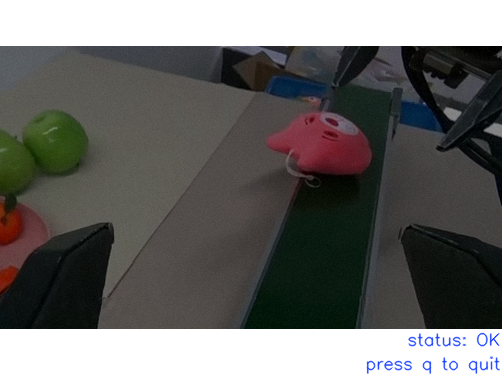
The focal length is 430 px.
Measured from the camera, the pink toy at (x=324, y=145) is 40.5 centimetres away.
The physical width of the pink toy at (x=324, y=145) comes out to 6.0 centimetres.
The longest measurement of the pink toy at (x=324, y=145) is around 9.9 centimetres.
